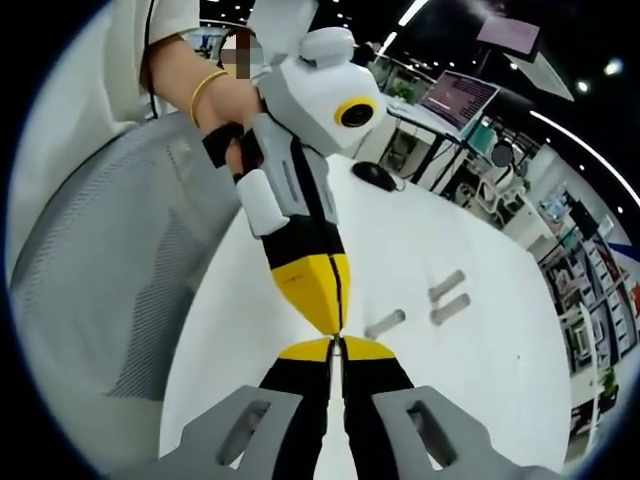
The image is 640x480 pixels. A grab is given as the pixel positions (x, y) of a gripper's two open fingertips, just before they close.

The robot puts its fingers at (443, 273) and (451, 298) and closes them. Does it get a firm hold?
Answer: Yes

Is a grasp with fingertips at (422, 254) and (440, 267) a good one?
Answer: No

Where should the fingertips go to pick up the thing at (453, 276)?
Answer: [[441, 277], [455, 293]]

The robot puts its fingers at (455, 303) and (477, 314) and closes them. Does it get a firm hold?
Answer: No

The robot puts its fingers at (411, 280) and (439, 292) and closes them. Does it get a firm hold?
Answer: No

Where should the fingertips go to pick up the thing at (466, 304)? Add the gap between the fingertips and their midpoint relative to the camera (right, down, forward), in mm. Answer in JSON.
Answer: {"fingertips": [[444, 296], [457, 321]], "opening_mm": 41, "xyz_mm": [167, 90, 250]}

